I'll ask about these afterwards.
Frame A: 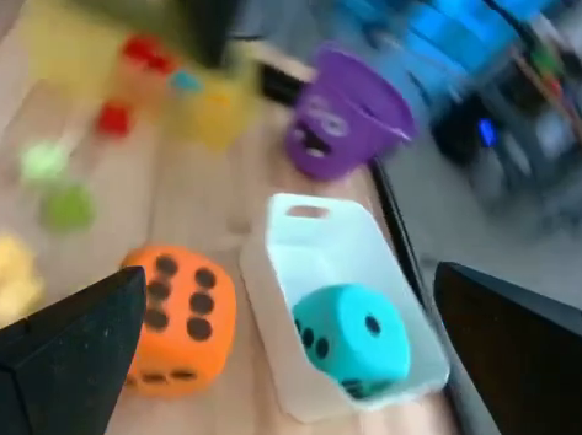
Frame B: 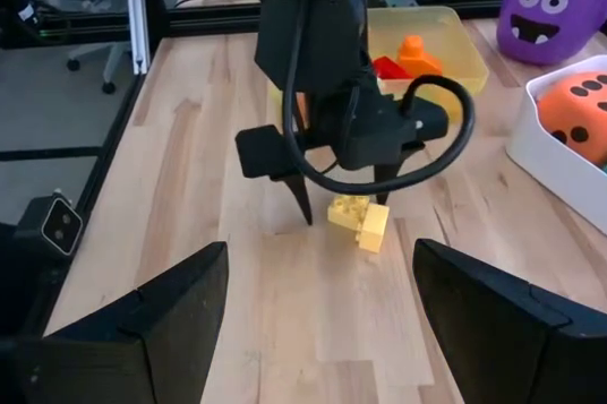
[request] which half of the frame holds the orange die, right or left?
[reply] right
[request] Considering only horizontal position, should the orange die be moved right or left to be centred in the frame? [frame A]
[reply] right
